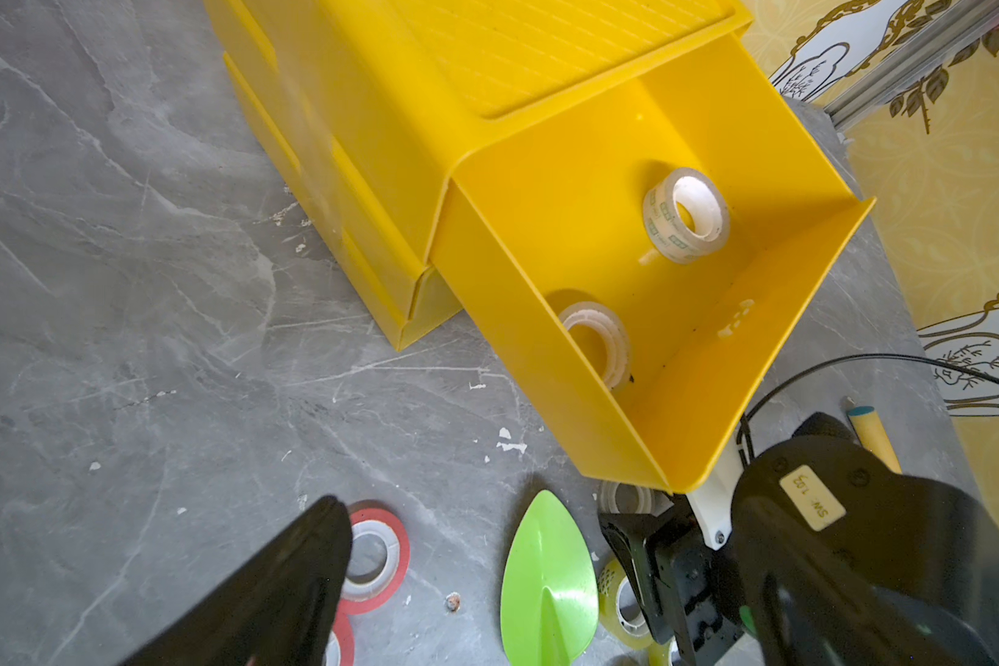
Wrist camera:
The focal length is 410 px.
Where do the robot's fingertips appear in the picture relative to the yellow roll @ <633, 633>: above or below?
above
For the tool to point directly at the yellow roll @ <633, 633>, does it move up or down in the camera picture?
down
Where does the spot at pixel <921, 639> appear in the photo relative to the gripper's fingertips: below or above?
below
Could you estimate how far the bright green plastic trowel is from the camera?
28.5 cm
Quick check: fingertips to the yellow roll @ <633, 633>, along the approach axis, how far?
8.9 cm
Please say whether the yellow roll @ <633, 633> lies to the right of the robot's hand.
yes
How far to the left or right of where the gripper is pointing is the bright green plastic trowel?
right: 0.8 cm
